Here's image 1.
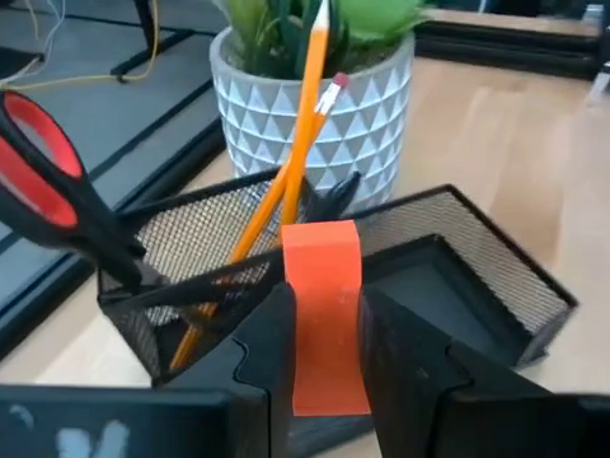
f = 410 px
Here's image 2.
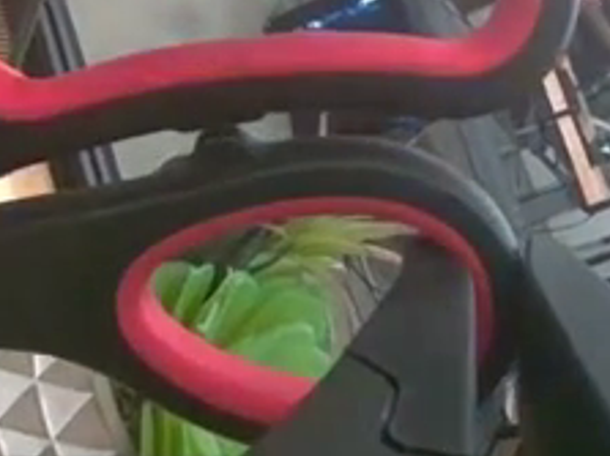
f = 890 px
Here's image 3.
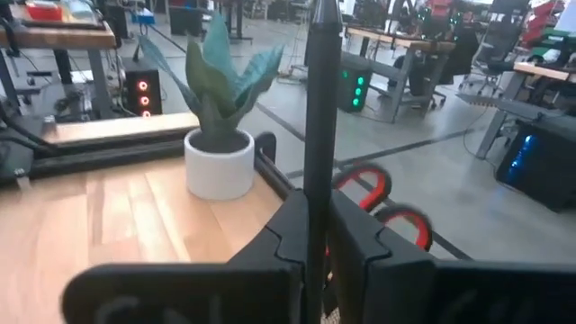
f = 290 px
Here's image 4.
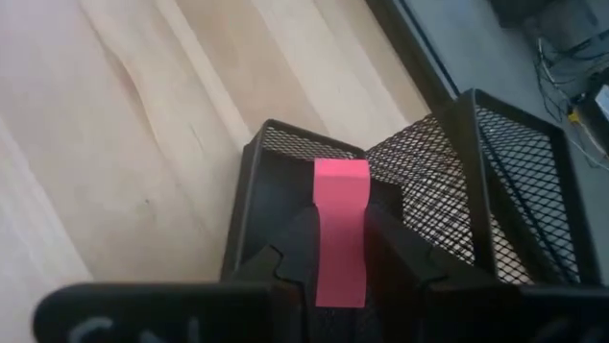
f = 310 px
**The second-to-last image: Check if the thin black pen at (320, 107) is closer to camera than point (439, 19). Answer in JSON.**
{"result": true}

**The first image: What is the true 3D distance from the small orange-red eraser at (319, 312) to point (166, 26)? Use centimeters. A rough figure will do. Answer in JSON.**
{"result_cm": 345}

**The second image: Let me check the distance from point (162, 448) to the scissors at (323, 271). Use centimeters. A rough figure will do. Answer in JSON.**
{"result_cm": 9}

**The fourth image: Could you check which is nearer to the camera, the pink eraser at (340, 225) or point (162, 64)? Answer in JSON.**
{"result": "pink eraser at (340, 225)"}

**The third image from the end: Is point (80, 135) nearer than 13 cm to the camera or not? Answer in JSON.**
{"result": true}

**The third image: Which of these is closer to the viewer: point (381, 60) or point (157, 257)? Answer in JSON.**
{"result": "point (157, 257)"}

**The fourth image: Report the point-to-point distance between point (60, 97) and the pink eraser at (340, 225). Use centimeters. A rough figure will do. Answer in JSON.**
{"result_cm": 13}

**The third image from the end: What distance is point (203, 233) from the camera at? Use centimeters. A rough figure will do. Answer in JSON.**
{"result_cm": 10}

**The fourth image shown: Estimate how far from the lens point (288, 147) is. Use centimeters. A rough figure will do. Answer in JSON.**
{"result_cm": 16}

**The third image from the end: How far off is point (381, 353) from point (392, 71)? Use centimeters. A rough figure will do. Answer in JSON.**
{"result_cm": 3}

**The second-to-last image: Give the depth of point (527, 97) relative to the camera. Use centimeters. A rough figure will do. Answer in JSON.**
{"result_cm": 261}

